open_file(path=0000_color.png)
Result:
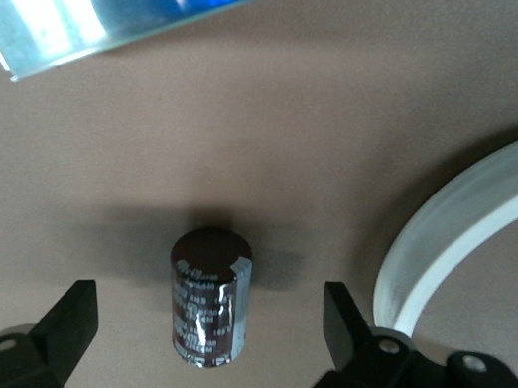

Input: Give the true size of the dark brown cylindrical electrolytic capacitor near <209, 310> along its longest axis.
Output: About 53 mm, I think.
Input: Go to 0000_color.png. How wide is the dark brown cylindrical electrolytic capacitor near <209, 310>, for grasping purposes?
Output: It measures about 28 mm.
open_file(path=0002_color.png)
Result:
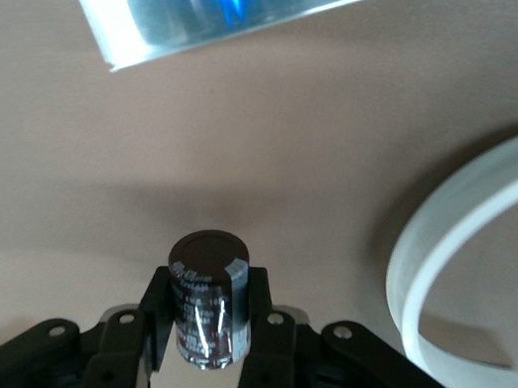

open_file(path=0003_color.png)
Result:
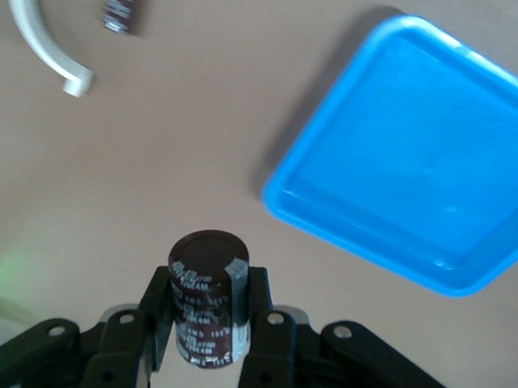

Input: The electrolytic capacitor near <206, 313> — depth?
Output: It's 133 mm away.
